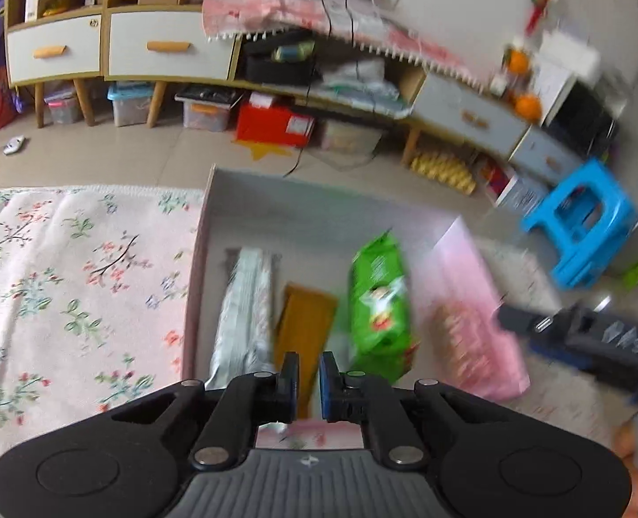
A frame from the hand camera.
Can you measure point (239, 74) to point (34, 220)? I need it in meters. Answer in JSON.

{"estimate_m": 0.746}

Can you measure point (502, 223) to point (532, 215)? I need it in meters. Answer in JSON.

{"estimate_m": 0.181}

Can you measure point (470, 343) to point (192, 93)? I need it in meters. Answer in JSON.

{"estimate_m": 0.923}

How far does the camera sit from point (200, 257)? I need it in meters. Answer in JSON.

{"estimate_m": 0.207}

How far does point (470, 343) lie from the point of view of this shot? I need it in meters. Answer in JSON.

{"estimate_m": 0.240}

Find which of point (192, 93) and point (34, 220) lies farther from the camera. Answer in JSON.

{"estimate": "point (192, 93)"}

